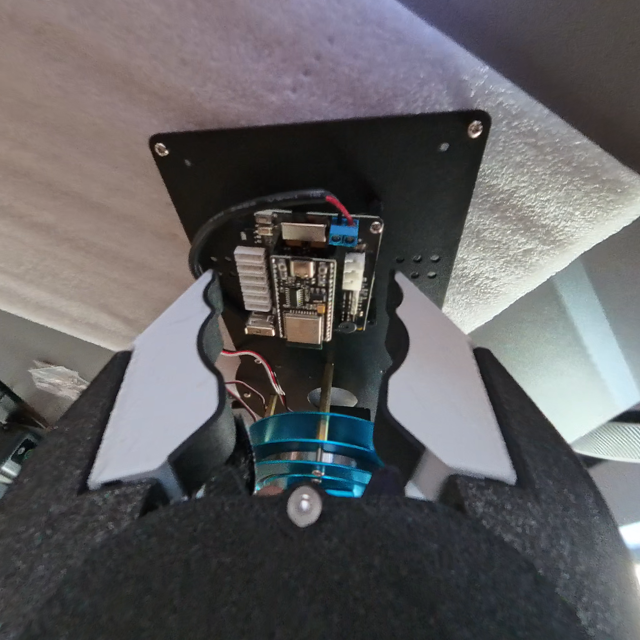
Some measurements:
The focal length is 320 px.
**Question:** depth of the white foam sheet at (95, 88)
Give it in inches. No need to be exact. Just the number.
**Answer:** 5

**Question:** From the camera, how far is the small parts bag at (55, 377)? Give it in inches. No need to be exact. Just the number.
**Answer:** 12

**Question:** How far into the scene is the circuit board at (299, 291), counting from the camera? Give it in inches. No need to be exact. Just the number.
**Answer:** 5

